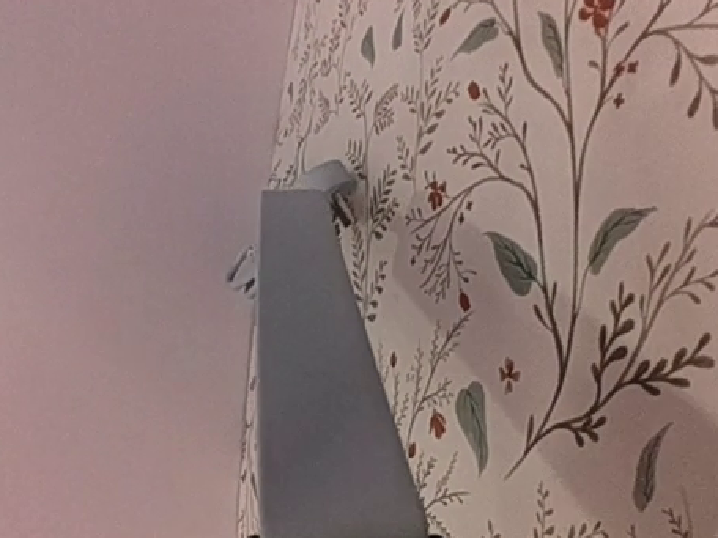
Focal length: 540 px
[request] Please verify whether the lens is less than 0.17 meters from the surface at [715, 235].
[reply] Yes.
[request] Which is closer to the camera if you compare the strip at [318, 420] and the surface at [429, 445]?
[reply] The strip at [318, 420].
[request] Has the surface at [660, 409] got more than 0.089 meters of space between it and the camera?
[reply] Yes.
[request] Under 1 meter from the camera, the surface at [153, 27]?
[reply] Yes.
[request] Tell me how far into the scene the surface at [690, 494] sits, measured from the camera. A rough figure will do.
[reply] ~0.11 meters.
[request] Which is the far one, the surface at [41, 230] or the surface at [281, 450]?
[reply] The surface at [41, 230].
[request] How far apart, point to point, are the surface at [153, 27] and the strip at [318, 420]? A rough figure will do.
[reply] ~0.45 meters.
